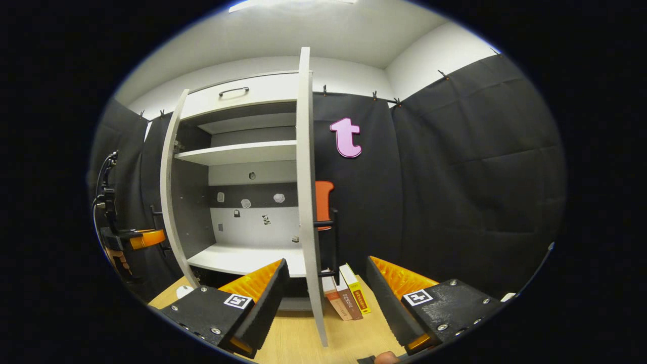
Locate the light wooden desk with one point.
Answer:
(298,336)

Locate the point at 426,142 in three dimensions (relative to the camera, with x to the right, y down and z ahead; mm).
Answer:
(674, -328, 880)

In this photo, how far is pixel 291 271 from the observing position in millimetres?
452

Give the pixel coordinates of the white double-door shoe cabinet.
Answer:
(243,151)

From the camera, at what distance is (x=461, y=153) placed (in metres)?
0.608

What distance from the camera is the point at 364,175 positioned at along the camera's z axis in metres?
1.062

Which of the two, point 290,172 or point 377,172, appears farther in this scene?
point 377,172

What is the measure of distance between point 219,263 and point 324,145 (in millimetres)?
944

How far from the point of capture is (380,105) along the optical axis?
3.781ft

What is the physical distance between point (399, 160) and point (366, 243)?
735 mm

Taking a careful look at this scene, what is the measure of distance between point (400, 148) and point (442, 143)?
44.2 cm

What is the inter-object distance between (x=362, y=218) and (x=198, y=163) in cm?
102.5

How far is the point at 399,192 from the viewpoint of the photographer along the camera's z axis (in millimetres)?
1102

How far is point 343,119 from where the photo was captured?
106.3 centimetres

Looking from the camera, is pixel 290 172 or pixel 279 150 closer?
pixel 279 150

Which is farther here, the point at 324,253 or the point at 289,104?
the point at 324,253

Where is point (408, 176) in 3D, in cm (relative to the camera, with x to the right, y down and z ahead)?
(61.9, -7.9, 108.1)

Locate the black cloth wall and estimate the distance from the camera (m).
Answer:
(455,176), 0.671 m

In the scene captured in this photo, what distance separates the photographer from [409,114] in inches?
39.50

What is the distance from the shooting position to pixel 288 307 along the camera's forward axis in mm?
483
